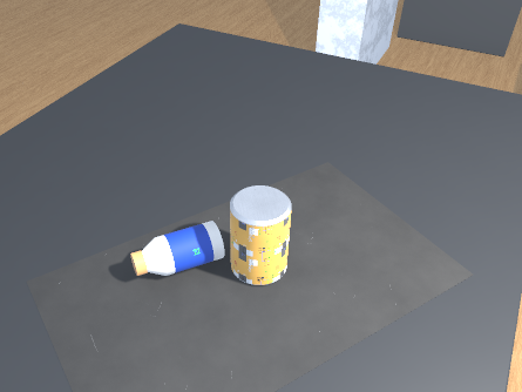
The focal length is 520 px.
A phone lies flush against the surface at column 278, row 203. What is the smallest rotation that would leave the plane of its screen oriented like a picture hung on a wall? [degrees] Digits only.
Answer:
90
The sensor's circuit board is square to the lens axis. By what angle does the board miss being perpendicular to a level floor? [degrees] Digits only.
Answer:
39
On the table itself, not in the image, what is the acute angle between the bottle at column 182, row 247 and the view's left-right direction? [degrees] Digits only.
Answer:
26
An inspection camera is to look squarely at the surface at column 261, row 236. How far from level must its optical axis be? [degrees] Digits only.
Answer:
0
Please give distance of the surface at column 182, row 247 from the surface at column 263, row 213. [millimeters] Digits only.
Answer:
118
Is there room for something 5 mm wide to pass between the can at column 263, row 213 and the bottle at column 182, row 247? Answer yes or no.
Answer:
yes
